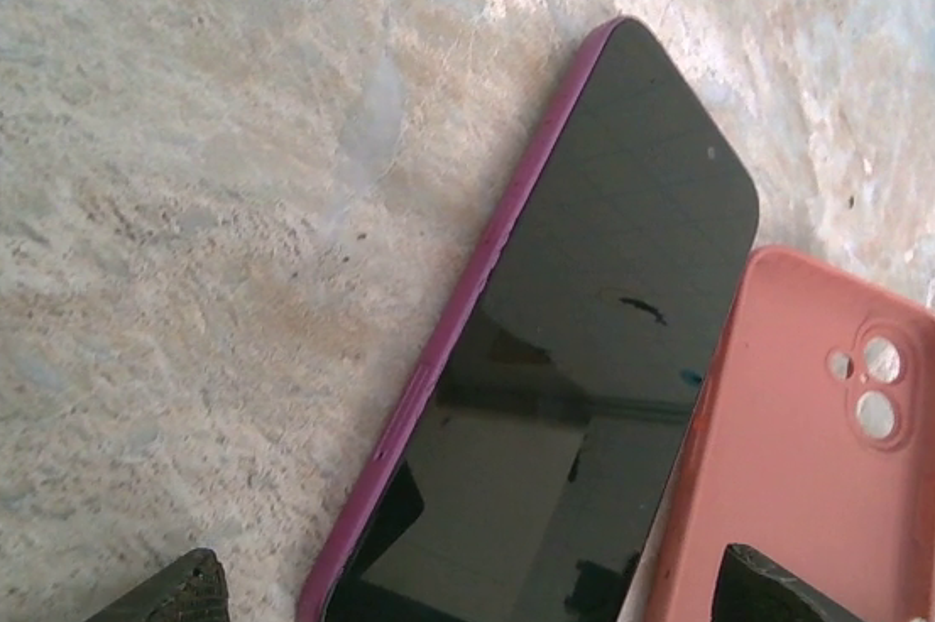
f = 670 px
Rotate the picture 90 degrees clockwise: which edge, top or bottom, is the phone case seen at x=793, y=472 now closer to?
bottom
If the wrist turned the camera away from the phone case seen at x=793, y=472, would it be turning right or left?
left
